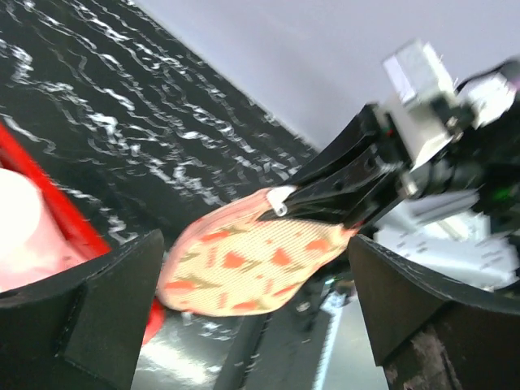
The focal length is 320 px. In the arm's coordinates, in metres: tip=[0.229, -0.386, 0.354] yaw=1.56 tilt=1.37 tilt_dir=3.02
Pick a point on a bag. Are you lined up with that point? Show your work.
Bag: at (233, 264)
Spot straight below the gripper: (139, 316)
Gap right in the picture ≈ 0.056 m
Gap up in the picture ≈ 0.034 m
Picture right, in the arm's axes = (cos(yaw), sin(yaw)) = (cos(1.56), sin(1.56)) = (0.011, 1.000)
Picture up, in the arm's axes = (-sin(yaw), cos(yaw)) = (-1.000, 0.011)
Move = gap right × picture right + gap up × picture up = 0.056 × (0.011, 1.000) + 0.034 × (-1.000, 0.011) = (-0.033, 0.056) m
Target = tip + move = (0.229, -0.386) + (-0.033, 0.056) = (0.196, -0.330) m
Length of the move = √((-0.033)² + 0.056²) = 0.065 m
Lined up (within 0.02 m)? 0.065 ≥ 0.02, so no
